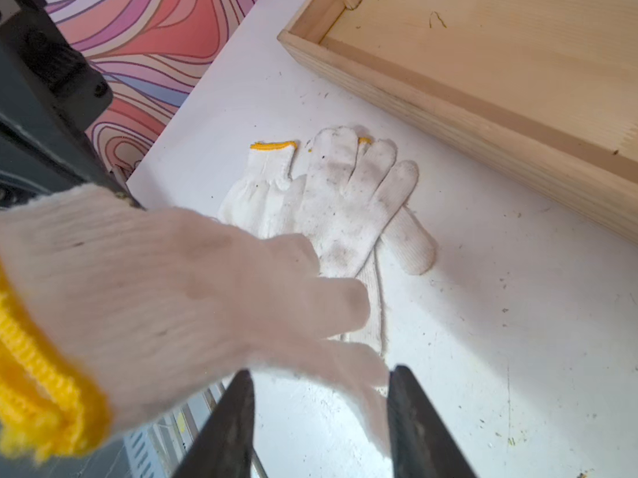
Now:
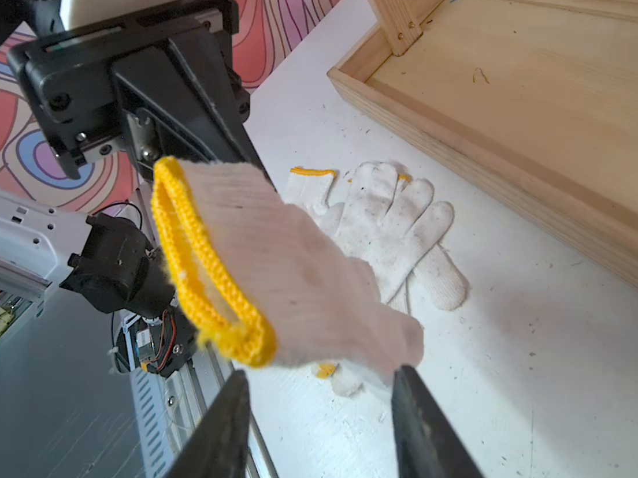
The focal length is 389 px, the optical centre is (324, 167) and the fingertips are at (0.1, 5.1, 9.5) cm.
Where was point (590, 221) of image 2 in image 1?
[555, 165]
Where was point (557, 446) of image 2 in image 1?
[534, 402]
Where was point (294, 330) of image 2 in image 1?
[155, 372]
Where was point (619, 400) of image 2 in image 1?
[595, 348]
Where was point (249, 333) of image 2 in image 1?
[65, 417]
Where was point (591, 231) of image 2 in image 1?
[556, 175]
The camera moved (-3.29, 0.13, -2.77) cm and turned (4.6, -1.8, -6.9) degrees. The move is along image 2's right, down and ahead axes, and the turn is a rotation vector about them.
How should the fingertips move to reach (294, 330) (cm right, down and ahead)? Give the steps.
Same point in image 1: (155, 372)
Lens distortion: small
Corrected for the turn = (155, 372) rotated by (-4.6, 1.8, 6.9) degrees = (136, 388)
Shift in x = 136 - 294 = -158 px
Pixels from centre = 136 - 324 = -188 px
Depth = (focal length * move right - pixels from centre * move ahead) / shift = (389 * (-3.29) - (-188) * (-2.77)) / (-158) = (-1279.81 - 520.76) / (-158) = -1800.57 / (-158) = 11.4 cm
Right of the camera: about -0.9 cm
Down from the camera: about 4.5 cm
From the fingertips = (right, down, depth) - fingertips = (-0.9, 4.5, 11.4) - (0.1, 5.1, 9.5) = (-1.0, -0.6, 1.9) cm
Between the fingers? no
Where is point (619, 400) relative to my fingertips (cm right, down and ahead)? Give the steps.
Same point in image 1: (595, 348)
Lens distortion: small, but non-square pixels can throw off triangulation
Depth by eye: about 25.5 cm
Right of the camera: about 19.4 cm
Down from the camera: about 14.4 cm
From the fingertips = (right, down, depth) - fingertips = (19.4, 14.4, 25.5) - (0.1, 5.1, 9.5) = (19.3, 9.3, 16.0) cm
Between the fingers? no
